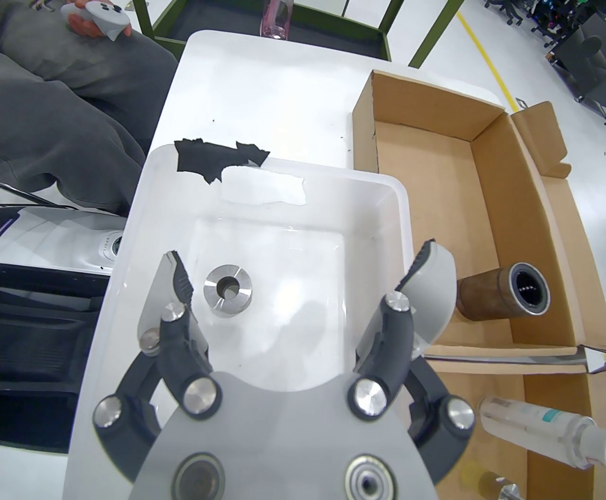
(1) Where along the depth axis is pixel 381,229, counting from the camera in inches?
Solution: Roughly 7.8 inches
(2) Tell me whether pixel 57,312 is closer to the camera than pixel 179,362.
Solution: No
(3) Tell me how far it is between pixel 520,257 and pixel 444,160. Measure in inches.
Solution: Roughly 6.6 inches
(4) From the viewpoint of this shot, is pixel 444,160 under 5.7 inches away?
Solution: No
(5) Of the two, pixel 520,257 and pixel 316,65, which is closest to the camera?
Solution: Pixel 520,257
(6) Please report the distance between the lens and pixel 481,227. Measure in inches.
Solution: Roughly 11.8 inches
